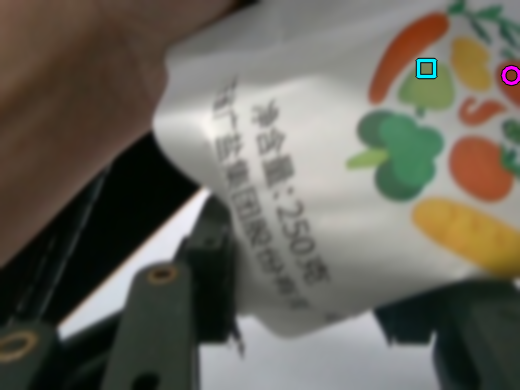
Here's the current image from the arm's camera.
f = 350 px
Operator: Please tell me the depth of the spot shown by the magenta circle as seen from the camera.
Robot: approximately 66mm
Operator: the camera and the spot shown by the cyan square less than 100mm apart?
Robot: yep
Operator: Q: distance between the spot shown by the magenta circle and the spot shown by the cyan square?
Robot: approximately 16mm
